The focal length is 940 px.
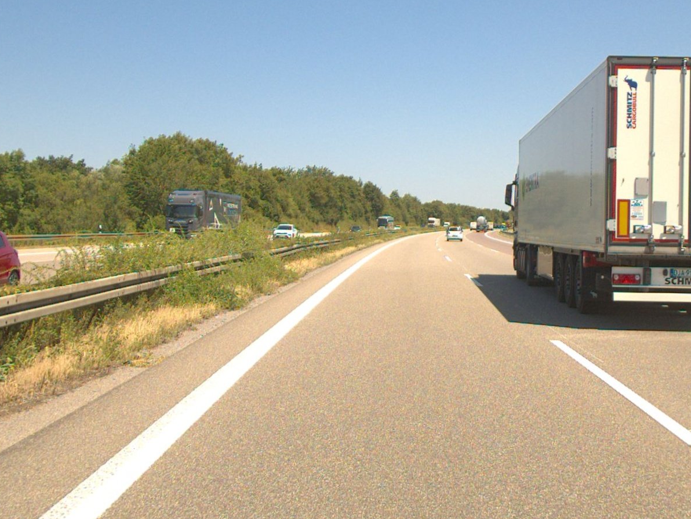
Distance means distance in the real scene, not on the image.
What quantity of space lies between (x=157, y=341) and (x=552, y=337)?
17.5 feet

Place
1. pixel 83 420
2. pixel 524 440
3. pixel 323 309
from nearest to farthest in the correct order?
pixel 524 440 < pixel 83 420 < pixel 323 309

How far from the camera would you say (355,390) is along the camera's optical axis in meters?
8.71

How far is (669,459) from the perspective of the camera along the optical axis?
6087 mm

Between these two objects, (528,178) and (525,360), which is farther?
(528,178)

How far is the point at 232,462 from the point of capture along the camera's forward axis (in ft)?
20.1

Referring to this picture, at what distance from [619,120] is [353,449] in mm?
8421

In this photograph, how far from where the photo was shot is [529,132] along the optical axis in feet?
81.4

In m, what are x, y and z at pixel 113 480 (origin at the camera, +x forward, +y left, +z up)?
(6.00, 1.43, -1.30)

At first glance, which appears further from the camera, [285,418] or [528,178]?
[528,178]

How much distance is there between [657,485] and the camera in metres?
5.63

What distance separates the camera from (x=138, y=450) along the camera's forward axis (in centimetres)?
643

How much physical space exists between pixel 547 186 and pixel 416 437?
1525 centimetres

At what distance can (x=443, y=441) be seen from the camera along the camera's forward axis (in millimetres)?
6673

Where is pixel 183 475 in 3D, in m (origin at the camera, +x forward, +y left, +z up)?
(5.89, 0.98, -1.25)

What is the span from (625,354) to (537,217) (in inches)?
474

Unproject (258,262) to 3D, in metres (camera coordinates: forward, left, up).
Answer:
(25.26, 2.30, -0.07)

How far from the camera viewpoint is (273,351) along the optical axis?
37.6 feet

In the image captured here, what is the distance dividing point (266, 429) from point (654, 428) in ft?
9.57

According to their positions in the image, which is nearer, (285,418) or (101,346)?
(285,418)

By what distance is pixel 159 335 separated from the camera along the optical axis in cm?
1250

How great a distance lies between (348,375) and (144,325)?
12.4 feet

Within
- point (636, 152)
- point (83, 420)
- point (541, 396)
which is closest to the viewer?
point (83, 420)
